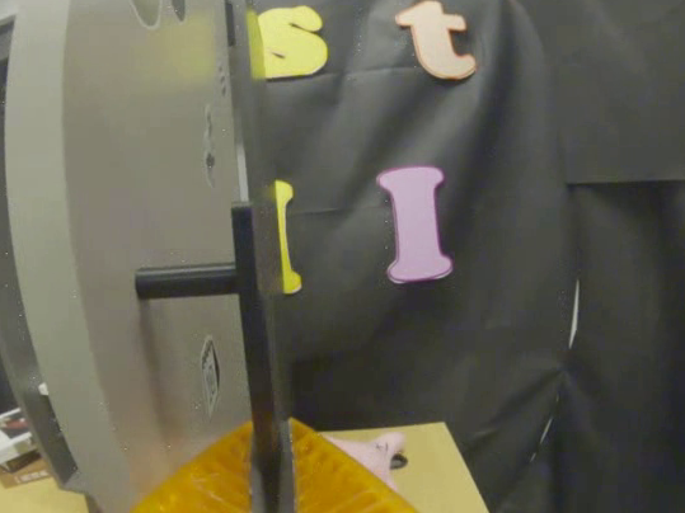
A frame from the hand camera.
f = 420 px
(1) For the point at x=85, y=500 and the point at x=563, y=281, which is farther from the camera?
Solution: point at x=563, y=281
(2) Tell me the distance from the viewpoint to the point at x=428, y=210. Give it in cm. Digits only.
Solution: 98.3
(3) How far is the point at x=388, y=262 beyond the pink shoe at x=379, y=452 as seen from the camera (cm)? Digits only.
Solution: 32.9
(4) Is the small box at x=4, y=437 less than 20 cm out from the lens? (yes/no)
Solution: No.
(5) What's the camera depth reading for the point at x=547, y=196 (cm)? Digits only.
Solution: 98.2
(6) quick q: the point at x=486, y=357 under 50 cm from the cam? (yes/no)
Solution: No.
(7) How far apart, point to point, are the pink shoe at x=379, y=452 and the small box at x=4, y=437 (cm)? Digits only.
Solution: 75.3
